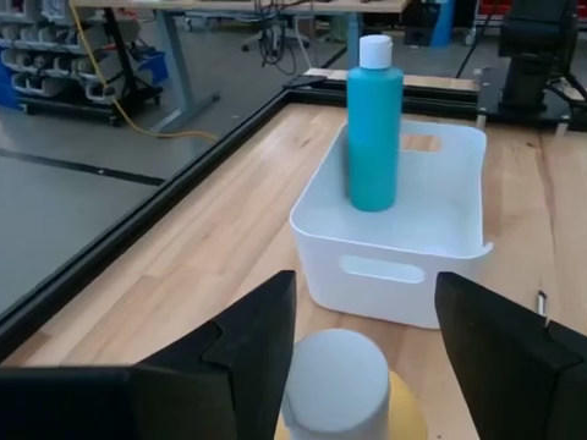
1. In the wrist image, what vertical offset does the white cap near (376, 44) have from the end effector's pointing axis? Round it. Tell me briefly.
Approximately 8cm up.
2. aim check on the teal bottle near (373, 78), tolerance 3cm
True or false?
False.
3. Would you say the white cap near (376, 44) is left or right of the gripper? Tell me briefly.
Right, as far as I can tell.
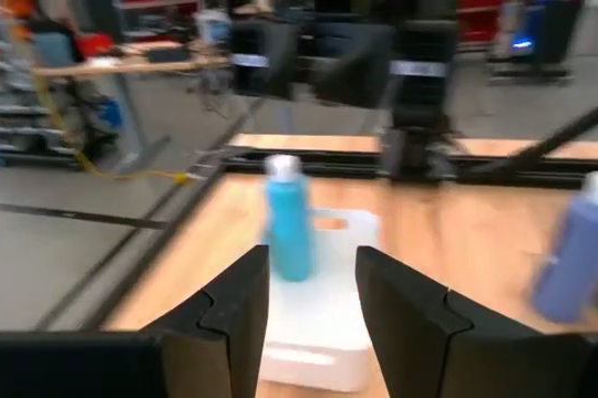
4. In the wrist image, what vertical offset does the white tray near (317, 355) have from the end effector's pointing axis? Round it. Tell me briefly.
Approximately 17cm down.
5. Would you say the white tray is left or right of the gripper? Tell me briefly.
Right, as far as I can tell.
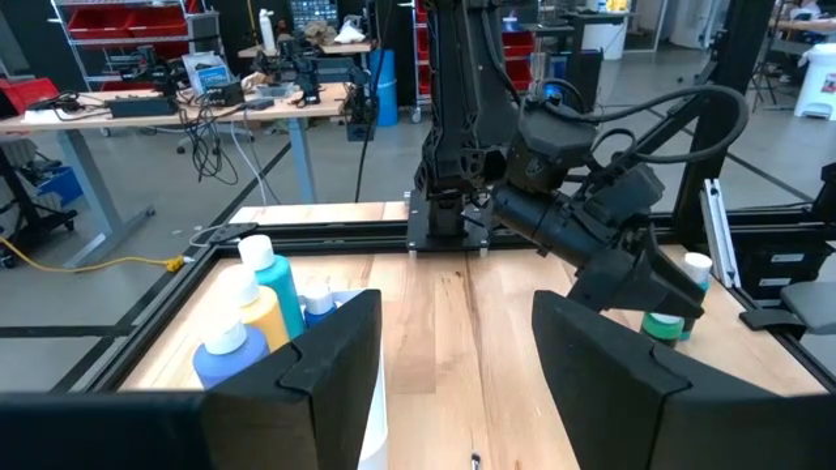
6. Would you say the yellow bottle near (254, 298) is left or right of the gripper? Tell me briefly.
Left, as far as I can tell.
